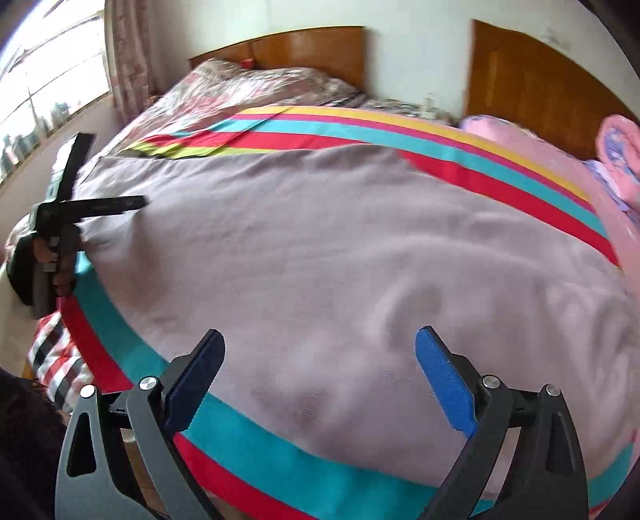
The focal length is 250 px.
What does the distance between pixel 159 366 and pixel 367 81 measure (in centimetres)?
166.1

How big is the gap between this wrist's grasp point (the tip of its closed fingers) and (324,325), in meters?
0.022

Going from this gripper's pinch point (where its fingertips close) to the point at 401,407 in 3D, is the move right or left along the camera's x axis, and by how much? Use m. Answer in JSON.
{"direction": "right", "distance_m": 0.043}

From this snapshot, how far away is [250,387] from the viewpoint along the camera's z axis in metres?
0.130

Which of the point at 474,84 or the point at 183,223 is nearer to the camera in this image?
the point at 183,223

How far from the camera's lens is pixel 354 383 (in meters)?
0.127

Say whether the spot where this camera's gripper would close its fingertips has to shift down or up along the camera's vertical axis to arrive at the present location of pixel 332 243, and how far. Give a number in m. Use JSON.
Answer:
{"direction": "up", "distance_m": 0.053}

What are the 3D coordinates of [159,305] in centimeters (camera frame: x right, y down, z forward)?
(-13.1, 3.3, 16.7)

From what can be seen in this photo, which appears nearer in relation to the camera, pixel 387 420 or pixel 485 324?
pixel 387 420

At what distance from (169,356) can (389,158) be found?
0.271 metres

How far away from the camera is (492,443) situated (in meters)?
0.040

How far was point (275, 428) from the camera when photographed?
0.114m

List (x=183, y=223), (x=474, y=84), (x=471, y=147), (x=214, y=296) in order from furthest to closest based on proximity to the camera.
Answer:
(x=474, y=84) → (x=471, y=147) → (x=183, y=223) → (x=214, y=296)

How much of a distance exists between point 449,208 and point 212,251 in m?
0.217

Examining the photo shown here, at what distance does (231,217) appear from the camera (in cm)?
22.2

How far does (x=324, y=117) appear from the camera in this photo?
1.287ft

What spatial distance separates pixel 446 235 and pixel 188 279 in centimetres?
21.7

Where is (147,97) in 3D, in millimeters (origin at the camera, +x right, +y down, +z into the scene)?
(-1465, -1413, 1319)

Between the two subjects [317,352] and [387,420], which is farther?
[317,352]

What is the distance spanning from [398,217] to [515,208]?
0.527ft

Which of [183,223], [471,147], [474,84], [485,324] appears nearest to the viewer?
[485,324]

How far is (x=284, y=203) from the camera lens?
227 millimetres

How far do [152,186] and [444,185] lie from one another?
0.380 m

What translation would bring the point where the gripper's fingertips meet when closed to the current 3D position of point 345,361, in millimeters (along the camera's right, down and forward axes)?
(13, 20, 7)

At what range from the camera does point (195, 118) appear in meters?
1.039

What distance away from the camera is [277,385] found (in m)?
0.130

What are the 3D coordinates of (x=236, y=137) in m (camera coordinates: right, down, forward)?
(-0.146, -0.221, 0.368)
